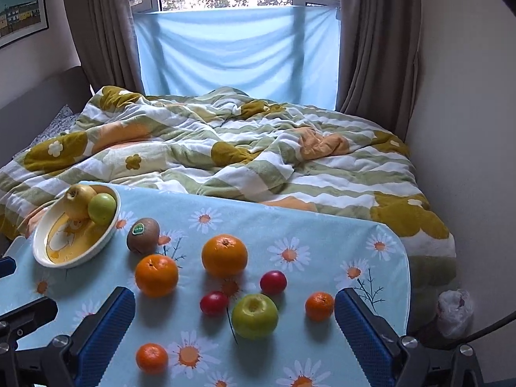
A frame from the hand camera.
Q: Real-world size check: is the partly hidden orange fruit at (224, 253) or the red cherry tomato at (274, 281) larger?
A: partly hidden orange fruit
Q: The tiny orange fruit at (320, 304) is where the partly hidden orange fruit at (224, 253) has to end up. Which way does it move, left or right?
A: right
